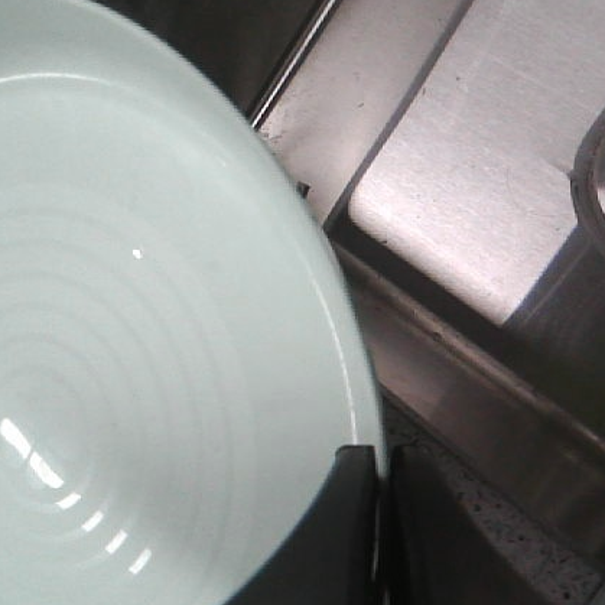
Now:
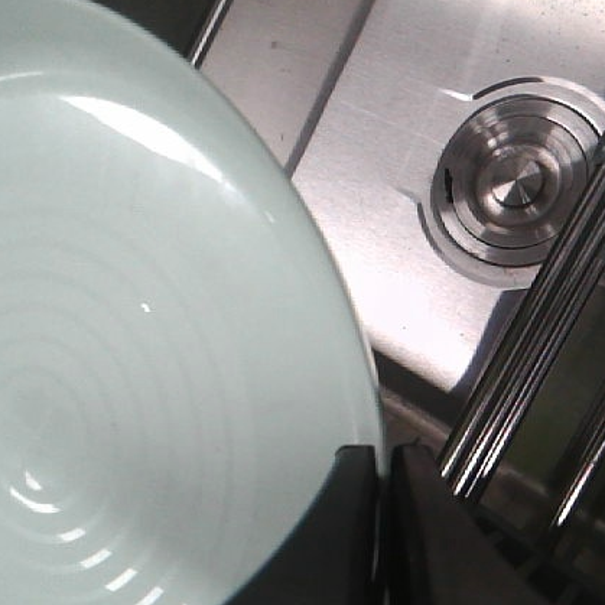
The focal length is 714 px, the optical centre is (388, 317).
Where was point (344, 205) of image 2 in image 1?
[487, 174]
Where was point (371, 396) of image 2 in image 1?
moved
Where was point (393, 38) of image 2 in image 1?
out of view
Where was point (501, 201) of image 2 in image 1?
out of view
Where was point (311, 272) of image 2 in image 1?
moved
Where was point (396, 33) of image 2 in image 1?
out of view
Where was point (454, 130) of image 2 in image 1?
out of view
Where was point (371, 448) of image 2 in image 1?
on the gripper
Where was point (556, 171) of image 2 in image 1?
out of view
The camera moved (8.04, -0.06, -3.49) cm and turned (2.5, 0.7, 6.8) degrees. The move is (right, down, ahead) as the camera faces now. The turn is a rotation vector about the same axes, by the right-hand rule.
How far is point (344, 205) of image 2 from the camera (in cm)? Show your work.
Same point in image 1: (487, 174)
Lens distortion: small
Corrected for the turn = (487, 174) rotated by (-2.5, -0.7, -6.8) degrees = (462, 196)
Shift in x = 462 - 344 = 118 px
Pixels from centre = 462 - 388 = 74 px
Depth = (focal length * move right - pixels from centre * move ahead) / shift = (714 * 8.04 - 74 * (-3.49)) / 118 = (5740.56 - (-258.26)) / 118 = 5998.82 / 118 = 50.8 cm
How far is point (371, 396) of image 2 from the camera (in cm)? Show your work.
Same point in image 1: it moved, so can't triangulate
Depth by eye ~ 12.3 cm
